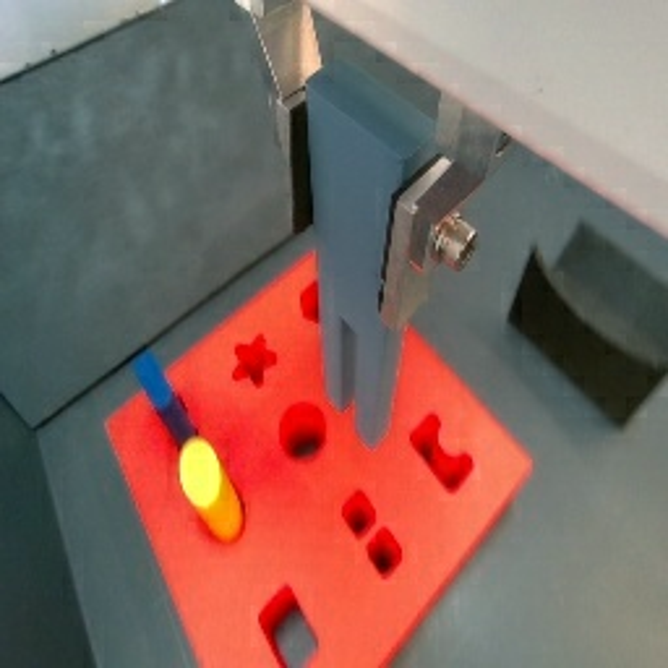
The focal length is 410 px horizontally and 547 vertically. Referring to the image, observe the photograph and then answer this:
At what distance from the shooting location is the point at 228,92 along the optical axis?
427 millimetres

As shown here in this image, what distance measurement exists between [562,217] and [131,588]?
508mm

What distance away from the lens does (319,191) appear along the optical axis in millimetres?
143

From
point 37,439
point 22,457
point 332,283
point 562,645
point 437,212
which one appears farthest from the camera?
point 37,439

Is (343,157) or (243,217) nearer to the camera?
(343,157)

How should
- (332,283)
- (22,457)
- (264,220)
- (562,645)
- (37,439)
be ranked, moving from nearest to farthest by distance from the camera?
(332,283), (562,645), (22,457), (37,439), (264,220)

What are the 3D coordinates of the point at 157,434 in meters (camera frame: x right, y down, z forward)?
(-0.130, 0.057, 0.315)

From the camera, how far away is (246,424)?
1.029 feet

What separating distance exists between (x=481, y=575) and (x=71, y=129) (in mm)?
453

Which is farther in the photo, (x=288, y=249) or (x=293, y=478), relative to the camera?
(x=288, y=249)

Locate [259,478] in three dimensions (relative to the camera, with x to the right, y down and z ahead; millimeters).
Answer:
(-48, 77, 294)

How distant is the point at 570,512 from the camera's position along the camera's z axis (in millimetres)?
316

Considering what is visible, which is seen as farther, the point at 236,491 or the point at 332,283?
the point at 236,491

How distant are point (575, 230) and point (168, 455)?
412 millimetres

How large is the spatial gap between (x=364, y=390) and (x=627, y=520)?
0.261m

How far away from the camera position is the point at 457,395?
0.313 m

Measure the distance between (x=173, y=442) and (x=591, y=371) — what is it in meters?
0.347

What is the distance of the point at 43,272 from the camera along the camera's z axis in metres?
0.372

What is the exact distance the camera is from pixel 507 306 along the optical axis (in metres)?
0.410

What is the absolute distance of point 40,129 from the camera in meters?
0.365

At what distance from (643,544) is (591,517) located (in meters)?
0.035

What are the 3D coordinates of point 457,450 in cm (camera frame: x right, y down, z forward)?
(9.5, 6.1, 29.3)

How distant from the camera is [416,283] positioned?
0.129 meters
